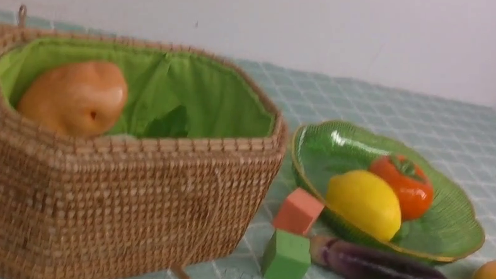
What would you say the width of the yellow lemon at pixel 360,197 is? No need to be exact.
It measures about 6 cm.
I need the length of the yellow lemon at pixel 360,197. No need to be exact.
Best guess, 9 cm.
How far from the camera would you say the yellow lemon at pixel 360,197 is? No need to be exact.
I'd say 59 cm.
